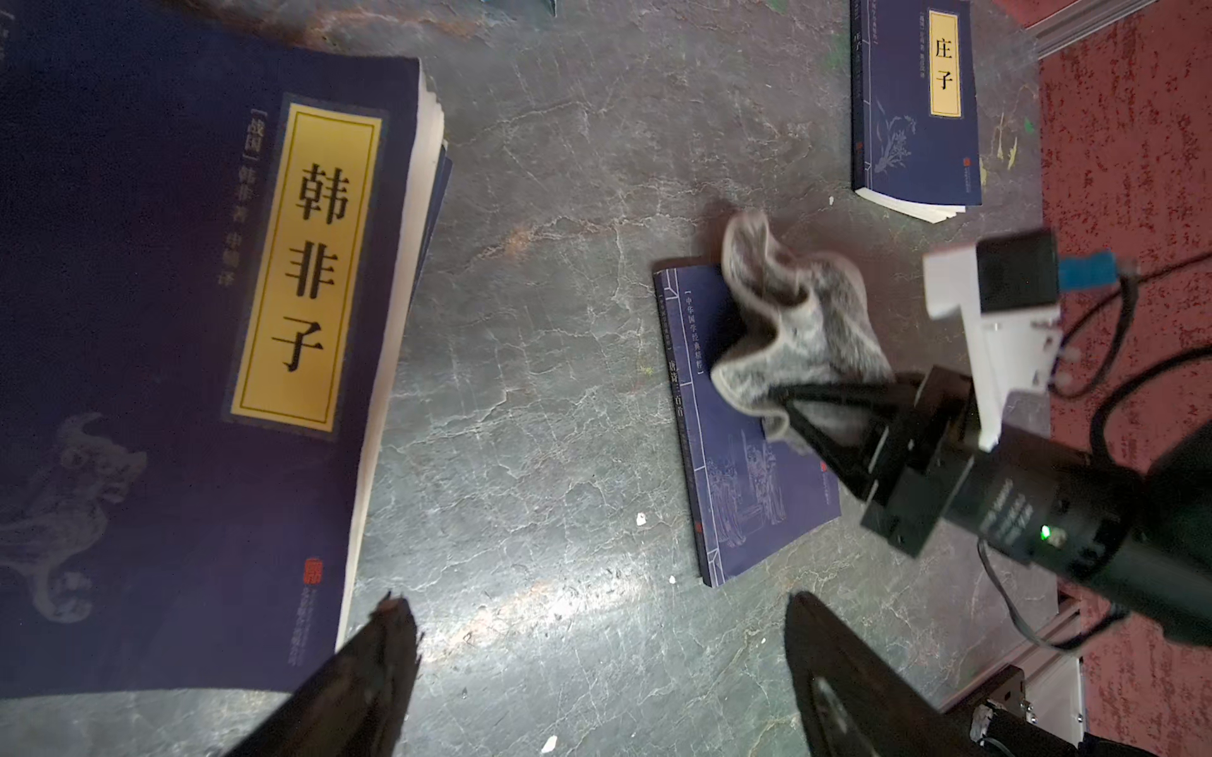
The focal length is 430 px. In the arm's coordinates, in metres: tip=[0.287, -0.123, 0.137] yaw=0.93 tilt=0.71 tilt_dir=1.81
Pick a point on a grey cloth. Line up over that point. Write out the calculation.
Grey cloth: at (787, 329)
Where the gripper would land: (475, 502)
Offset right in the image: about 0.165 m
Offset up in the image: about 0.085 m
Image right, in the arm's axes = (cos(yaw), sin(yaw)) = (cos(0.93), sin(0.93)) = (0.598, 0.802)
Image up, in the arm's axes = (-sin(yaw), cos(yaw)) = (-0.802, 0.598)
Move = offset right * image right + offset up * image up = 0.165 * (0.598, 0.802) + 0.085 * (-0.802, 0.598) = (0.030, 0.183) m
Goal = tip + move = (0.287, -0.123) + (0.030, 0.183) = (0.317, 0.060) m
Distance to move = sqrt(0.030^2 + 0.183^2) = 0.185 m
Lined up to begin with (within 0.02 m)? 0.185 >= 0.02, so no
